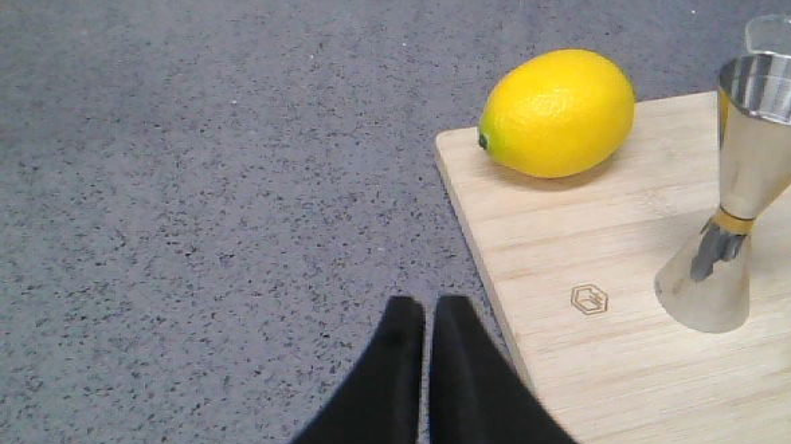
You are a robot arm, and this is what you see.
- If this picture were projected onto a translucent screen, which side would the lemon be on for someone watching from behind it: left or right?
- left
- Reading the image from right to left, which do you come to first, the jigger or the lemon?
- the jigger
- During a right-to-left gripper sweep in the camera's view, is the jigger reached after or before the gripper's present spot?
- before
